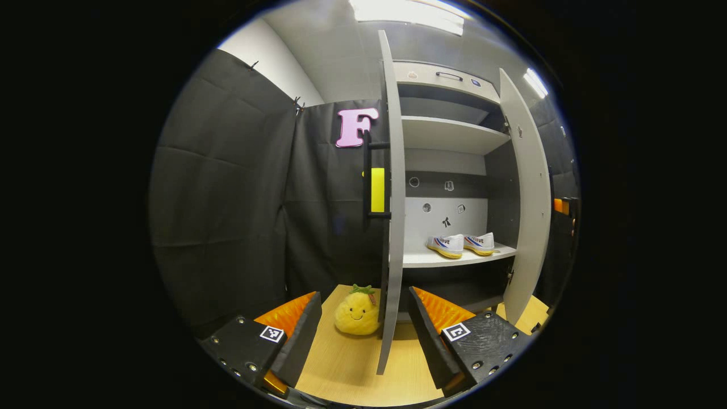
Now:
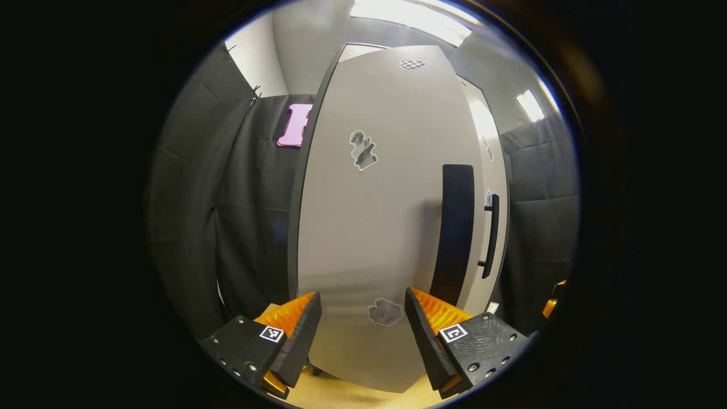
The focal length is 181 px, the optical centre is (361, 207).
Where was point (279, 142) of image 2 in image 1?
[338, 144]
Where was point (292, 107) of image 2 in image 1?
[341, 113]
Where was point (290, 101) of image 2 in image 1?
[337, 108]
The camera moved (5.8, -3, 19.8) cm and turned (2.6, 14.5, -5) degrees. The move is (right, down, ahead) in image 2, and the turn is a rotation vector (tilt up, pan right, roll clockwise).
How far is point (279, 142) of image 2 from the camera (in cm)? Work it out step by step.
Match in image 1: (338, 144)
Lens distortion: too large to triangulate
Depth ≈ 92.6 cm
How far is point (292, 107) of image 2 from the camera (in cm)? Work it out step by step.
Match in image 1: (341, 113)
Lens distortion: too large to triangulate
Depth ≈ 94.8 cm
